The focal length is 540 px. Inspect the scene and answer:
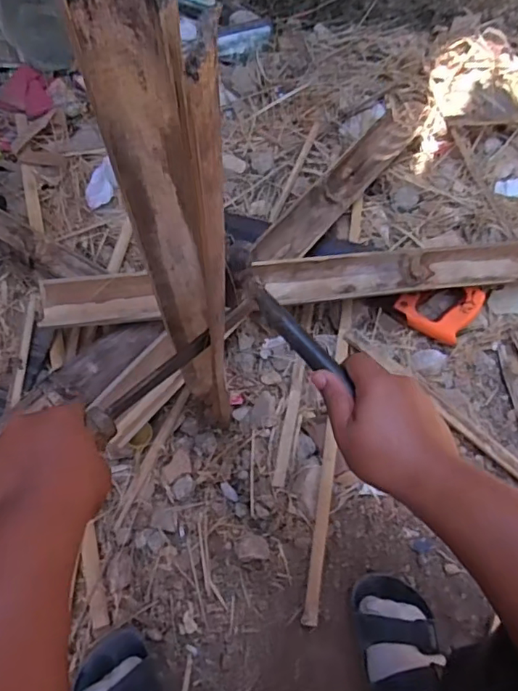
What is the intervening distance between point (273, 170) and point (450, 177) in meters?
0.335

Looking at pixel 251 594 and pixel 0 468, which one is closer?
pixel 0 468

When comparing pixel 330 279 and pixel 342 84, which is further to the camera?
pixel 342 84

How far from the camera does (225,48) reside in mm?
1190

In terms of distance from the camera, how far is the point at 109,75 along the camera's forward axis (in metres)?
0.293

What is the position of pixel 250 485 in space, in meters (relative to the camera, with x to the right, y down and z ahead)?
(-0.012, 0.198, 0.759)

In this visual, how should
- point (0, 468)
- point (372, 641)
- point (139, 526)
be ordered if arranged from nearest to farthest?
point (0, 468), point (372, 641), point (139, 526)

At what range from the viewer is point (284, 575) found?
724 mm

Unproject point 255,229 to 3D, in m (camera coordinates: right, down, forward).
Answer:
(-0.007, -0.211, 0.976)

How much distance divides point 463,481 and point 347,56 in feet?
3.600

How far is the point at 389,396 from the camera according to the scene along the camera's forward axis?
0.406 m

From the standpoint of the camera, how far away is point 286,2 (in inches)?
48.34

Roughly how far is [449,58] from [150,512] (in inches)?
43.72

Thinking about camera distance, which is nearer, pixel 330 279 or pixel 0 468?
pixel 0 468

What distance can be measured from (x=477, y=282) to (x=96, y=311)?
583mm

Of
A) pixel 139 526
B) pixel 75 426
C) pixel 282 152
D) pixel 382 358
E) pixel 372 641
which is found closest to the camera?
pixel 75 426

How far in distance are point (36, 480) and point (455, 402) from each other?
64.1 centimetres

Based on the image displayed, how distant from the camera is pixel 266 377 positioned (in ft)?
2.709

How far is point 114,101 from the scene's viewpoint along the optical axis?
0.310 meters

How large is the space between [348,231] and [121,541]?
61.4 cm

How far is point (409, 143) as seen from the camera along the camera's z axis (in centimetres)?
102.0

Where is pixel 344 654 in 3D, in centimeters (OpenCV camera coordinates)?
(10.9, 39.5, 69.0)

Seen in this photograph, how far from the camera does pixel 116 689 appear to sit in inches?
24.49
